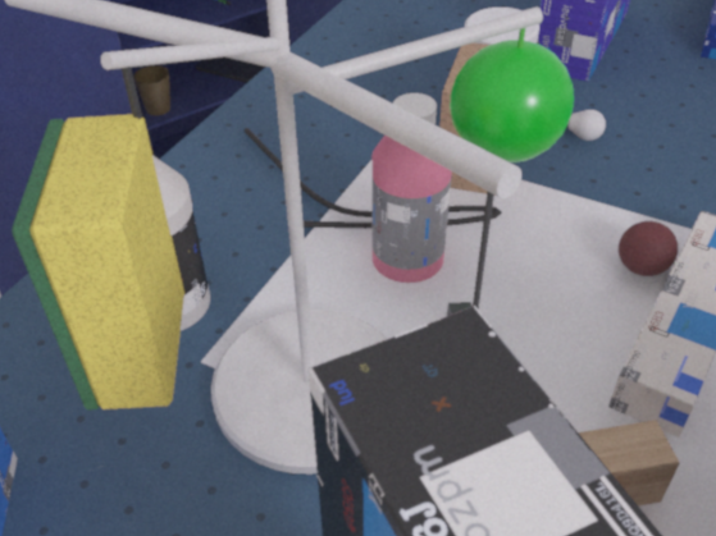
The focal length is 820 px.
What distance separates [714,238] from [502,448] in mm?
484

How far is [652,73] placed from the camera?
86.7cm

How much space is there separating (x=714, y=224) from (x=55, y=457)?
1.675 feet

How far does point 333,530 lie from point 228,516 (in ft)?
0.84

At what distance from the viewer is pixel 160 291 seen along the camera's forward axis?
13.41 inches

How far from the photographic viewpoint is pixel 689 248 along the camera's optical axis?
62.6 centimetres

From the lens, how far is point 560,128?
451 millimetres

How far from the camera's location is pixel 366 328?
0.60 meters

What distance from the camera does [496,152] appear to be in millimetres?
455

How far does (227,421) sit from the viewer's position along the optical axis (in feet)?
1.78

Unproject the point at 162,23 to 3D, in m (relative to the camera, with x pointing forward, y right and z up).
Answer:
(0.393, -0.095, 0.118)

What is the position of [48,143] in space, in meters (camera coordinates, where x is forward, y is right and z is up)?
(0.311, -0.120, 0.048)

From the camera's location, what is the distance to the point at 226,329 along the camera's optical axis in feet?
2.04

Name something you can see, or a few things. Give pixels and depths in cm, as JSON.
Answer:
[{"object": "sponge", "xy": [104, 260], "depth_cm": 28.8}, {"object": "bottle", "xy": [409, 204], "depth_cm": 59.7}]
